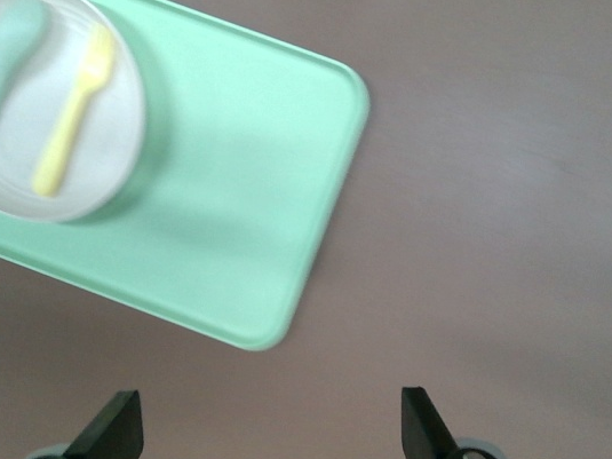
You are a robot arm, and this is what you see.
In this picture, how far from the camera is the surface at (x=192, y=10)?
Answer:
I'd estimate 36 centimeters.
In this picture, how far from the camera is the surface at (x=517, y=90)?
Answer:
I'd estimate 36 centimeters.
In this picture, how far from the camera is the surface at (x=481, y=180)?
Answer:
I'd estimate 38 centimeters.
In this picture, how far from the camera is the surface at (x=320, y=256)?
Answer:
I'd estimate 40 centimeters.
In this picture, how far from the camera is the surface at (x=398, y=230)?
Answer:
I'd estimate 39 centimeters.
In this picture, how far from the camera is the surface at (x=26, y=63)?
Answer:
I'd estimate 38 centimeters.
